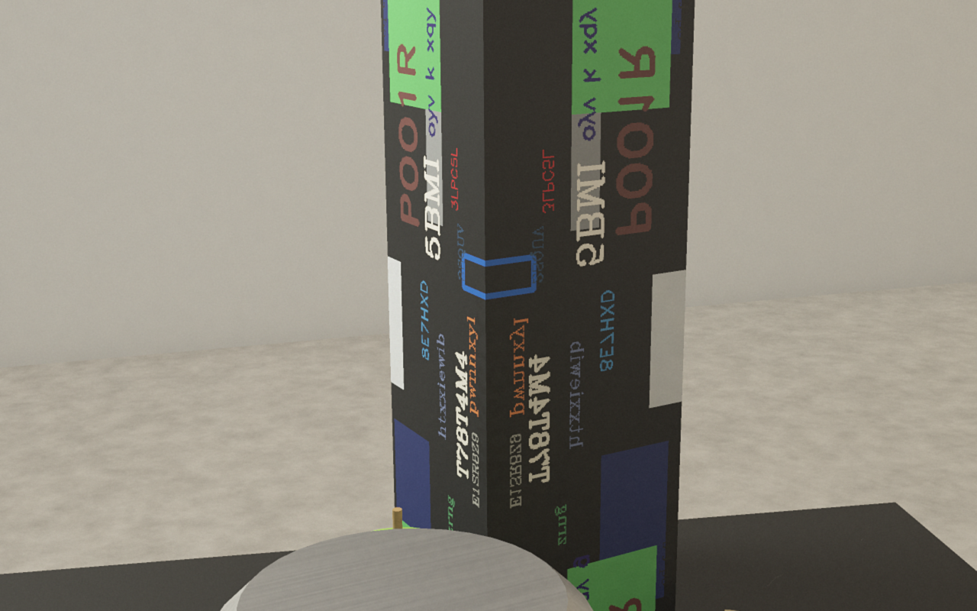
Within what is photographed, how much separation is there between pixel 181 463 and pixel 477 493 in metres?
2.07

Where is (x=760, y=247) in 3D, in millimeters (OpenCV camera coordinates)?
(712, -153, 3437)

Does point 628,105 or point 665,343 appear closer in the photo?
point 628,105

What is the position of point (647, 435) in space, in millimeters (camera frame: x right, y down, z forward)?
(51, 42, 423)

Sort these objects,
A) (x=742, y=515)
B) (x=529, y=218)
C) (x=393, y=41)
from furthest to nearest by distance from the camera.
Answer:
(x=742, y=515)
(x=393, y=41)
(x=529, y=218)

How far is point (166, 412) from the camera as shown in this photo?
2.65 m

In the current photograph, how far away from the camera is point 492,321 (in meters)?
0.38

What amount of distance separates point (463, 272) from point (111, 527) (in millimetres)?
1865

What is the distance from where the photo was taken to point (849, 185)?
3.47m

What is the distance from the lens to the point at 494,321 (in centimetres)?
38.5

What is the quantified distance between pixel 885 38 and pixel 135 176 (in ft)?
6.28

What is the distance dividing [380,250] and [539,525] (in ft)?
9.03

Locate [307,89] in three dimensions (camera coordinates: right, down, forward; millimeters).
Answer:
(-413, -492, 2997)

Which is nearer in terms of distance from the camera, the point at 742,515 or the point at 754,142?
the point at 742,515

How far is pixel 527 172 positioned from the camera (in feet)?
1.24

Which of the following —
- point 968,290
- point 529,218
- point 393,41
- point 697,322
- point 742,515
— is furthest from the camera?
point 968,290

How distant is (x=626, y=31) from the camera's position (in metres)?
0.39

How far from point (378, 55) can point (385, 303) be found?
1.937 feet

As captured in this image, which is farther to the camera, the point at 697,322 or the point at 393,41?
the point at 697,322

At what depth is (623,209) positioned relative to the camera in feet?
1.31

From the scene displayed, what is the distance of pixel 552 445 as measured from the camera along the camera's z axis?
405mm

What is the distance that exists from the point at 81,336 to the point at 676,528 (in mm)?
2732

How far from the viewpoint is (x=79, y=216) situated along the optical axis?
292.0 cm
